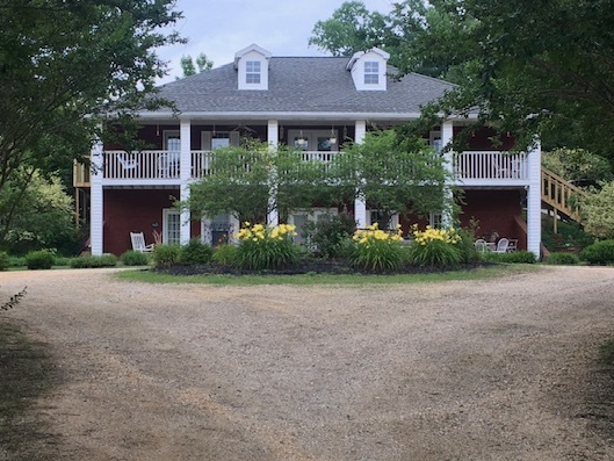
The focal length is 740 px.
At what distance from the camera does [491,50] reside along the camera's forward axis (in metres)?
4.97

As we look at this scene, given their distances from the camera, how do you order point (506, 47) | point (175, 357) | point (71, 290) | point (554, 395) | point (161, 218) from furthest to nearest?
point (161, 218)
point (71, 290)
point (175, 357)
point (554, 395)
point (506, 47)

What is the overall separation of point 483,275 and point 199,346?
8475mm

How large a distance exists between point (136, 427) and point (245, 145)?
1637 cm

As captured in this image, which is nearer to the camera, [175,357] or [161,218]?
[175,357]

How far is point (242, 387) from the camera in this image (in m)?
6.93

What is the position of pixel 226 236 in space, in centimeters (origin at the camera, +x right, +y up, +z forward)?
(-227, -17, 2093)

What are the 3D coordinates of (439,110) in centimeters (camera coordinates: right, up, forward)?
(147, 133, 820)

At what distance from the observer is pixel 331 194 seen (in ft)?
62.8

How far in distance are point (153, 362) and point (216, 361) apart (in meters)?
0.66

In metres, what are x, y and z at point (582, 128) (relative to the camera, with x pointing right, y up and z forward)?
(3.55, 1.32, 9.49)

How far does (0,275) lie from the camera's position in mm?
17731

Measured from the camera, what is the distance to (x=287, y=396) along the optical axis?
21.8ft

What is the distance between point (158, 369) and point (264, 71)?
70.1 feet

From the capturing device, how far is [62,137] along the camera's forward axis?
8.35m

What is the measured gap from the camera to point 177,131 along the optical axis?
27.5 m

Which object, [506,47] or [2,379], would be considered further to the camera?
[2,379]

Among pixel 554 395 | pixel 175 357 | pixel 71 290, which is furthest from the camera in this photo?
pixel 71 290

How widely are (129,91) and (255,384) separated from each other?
3665 millimetres

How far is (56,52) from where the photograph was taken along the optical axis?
7372 mm

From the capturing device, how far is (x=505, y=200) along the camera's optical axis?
2759cm

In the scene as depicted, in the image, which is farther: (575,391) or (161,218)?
(161,218)

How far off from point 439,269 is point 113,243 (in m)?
15.0
